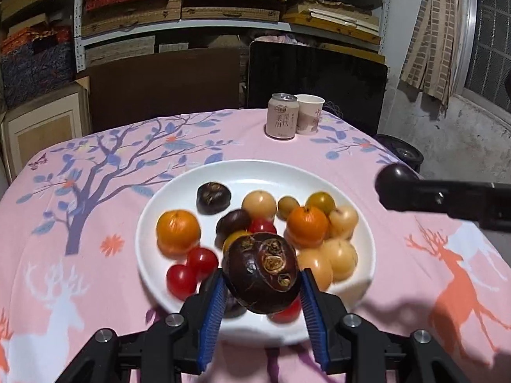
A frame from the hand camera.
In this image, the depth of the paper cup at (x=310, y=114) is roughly 0.49 m.
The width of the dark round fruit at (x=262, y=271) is 0.03 m.
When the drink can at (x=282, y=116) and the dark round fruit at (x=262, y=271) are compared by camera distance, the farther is the drink can.
